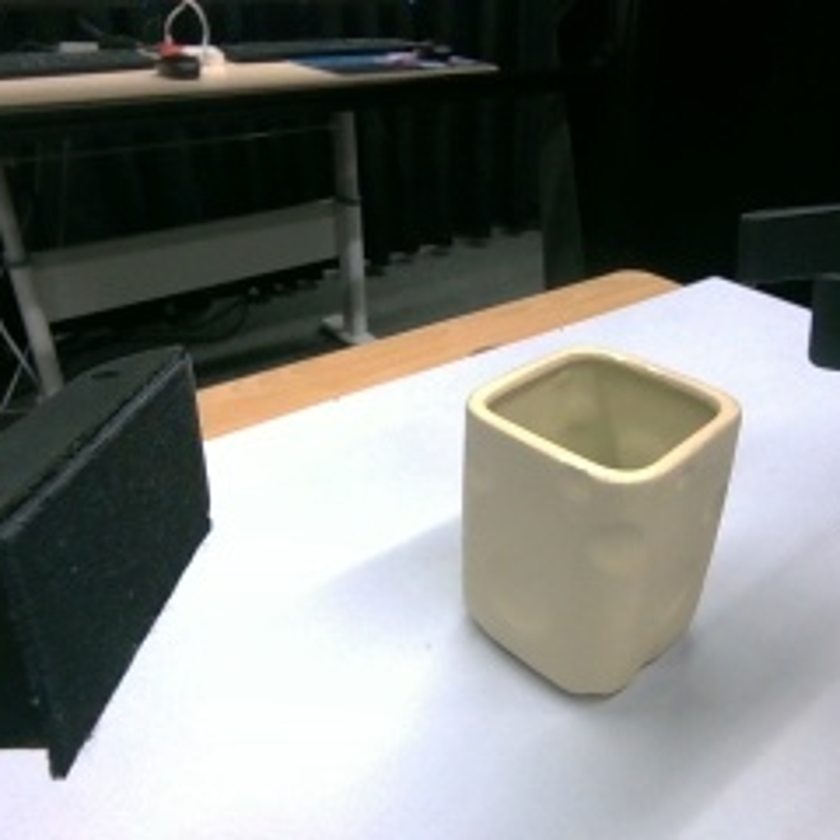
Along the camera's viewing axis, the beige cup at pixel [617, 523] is 0.24 m out.
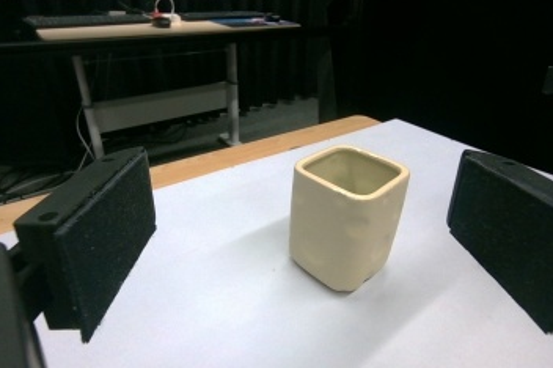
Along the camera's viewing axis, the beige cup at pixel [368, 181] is 0.33 m out.
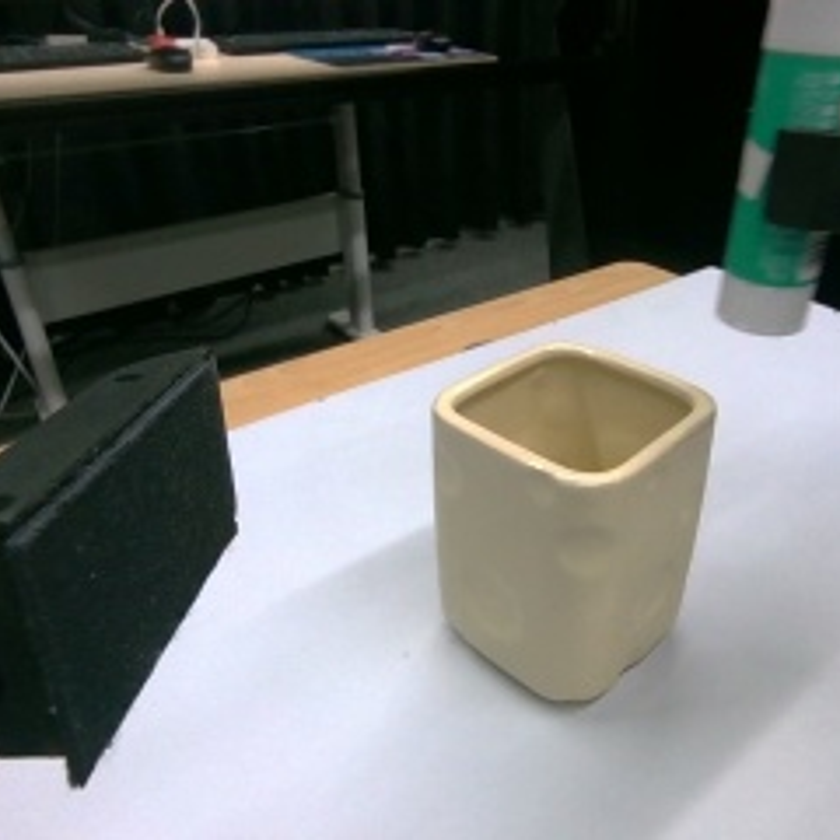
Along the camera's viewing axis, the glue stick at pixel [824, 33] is 0.18 m out.
